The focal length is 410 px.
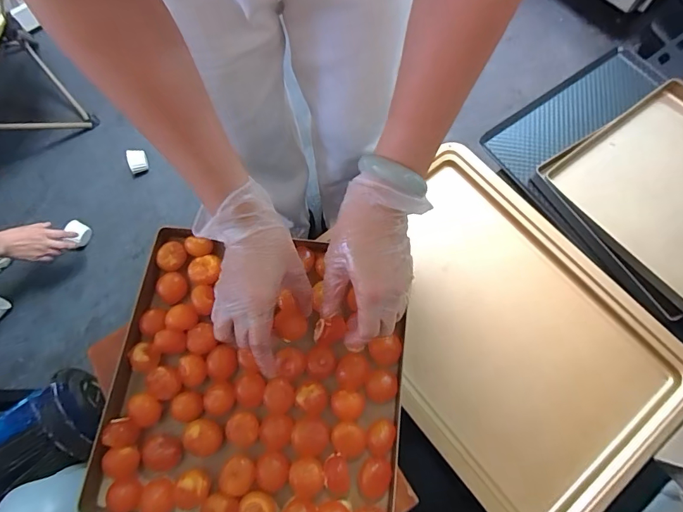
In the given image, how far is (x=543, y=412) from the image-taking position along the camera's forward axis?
0.559 metres

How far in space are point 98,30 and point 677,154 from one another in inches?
31.08

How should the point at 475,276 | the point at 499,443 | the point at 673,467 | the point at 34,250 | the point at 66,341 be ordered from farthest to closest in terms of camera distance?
the point at 66,341 → the point at 34,250 → the point at 475,276 → the point at 499,443 → the point at 673,467

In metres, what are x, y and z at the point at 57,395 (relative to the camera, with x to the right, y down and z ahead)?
(-0.572, 0.279, 0.842)

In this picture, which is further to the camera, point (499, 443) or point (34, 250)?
point (34, 250)

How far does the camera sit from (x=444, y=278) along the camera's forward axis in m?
0.644

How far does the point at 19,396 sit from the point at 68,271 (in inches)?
15.23

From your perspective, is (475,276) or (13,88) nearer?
(475,276)

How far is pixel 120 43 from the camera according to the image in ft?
0.901

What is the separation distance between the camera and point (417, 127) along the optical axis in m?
0.314

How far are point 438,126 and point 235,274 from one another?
21.0cm

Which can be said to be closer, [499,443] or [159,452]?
[159,452]

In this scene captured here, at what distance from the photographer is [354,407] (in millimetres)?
405

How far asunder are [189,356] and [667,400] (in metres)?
0.593

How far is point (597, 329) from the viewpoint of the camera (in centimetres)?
58.0

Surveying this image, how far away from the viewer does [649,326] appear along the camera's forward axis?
569 mm

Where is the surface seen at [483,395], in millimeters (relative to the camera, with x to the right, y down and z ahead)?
(195, 191, 577)

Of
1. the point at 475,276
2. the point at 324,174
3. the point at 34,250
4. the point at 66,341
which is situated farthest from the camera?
the point at 66,341

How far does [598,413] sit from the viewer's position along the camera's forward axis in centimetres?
54.8

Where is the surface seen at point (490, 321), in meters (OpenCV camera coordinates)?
(0.221, 0.096, 0.617)

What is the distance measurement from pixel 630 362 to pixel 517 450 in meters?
0.196

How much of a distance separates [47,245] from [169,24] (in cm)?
92.9

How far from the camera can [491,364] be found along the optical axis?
0.595 meters
